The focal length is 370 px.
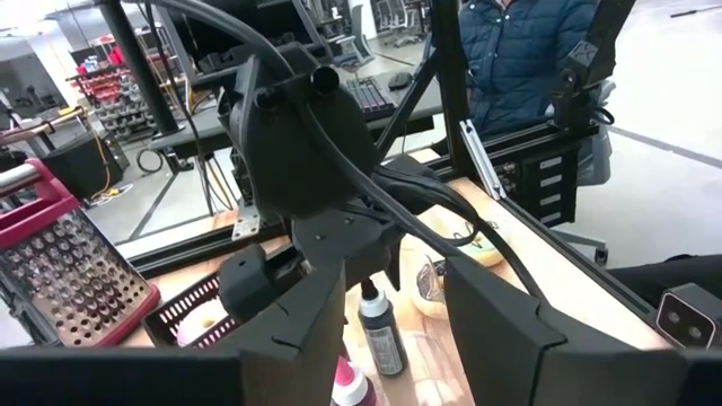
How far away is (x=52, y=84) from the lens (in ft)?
13.985

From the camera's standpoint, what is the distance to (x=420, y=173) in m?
0.287

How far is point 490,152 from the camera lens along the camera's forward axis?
707 mm

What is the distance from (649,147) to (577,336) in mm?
2691

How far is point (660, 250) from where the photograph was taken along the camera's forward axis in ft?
4.783

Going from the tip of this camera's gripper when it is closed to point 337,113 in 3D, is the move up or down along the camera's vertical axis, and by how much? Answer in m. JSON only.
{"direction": "up", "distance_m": 0.063}

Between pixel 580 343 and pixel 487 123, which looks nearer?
pixel 580 343

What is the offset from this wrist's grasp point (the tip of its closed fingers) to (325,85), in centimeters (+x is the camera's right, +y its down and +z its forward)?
(-2.8, -7.4, 5.6)

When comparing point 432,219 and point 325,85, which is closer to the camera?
point 325,85

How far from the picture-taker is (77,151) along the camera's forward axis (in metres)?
3.686

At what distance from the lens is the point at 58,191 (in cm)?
46.8

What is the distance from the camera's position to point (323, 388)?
0.075 meters

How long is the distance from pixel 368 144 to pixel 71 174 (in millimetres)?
4586

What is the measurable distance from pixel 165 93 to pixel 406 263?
840 millimetres

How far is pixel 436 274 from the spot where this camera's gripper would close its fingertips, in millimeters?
344

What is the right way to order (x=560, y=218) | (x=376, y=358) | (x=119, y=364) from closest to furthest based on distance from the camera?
(x=119, y=364) < (x=376, y=358) < (x=560, y=218)

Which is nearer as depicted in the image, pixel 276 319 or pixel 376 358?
pixel 276 319

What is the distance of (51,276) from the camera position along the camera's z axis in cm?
45.1

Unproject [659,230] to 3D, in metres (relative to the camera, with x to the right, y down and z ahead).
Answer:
(1.272, 0.105, 1.557)

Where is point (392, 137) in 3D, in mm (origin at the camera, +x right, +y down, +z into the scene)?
(48, -121, 639)

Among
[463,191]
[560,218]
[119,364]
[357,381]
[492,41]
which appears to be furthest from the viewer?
[492,41]

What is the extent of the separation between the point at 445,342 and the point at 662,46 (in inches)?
187.33

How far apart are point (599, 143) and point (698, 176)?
105.5 centimetres

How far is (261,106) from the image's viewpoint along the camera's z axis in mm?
156

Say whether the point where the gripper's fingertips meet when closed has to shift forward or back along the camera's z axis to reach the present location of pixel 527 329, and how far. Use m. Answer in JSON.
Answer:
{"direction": "back", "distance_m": 0.045}

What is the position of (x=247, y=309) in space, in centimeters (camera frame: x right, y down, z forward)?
(-8.2, 7.3, 25.7)

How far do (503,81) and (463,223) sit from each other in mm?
920
